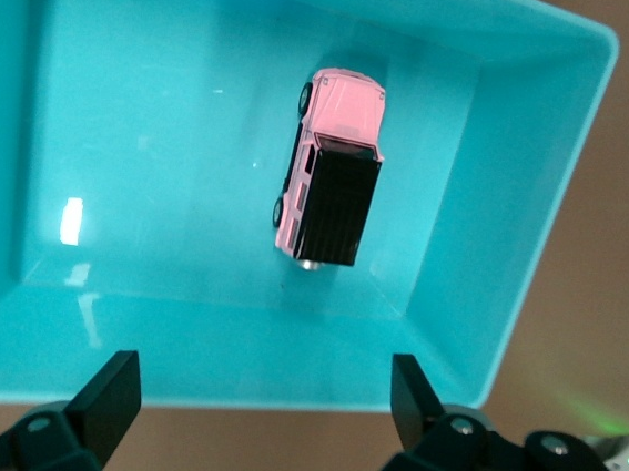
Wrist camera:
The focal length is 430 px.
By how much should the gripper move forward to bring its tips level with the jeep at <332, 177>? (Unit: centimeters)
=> Roughly 11.1 cm
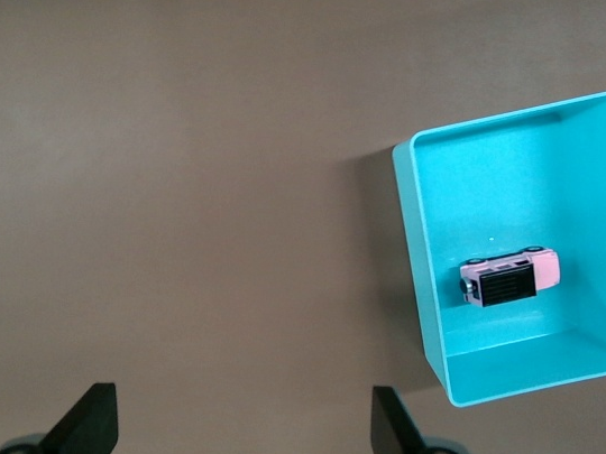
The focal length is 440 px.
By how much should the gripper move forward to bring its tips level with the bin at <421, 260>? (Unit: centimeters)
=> Roughly 35.2 cm
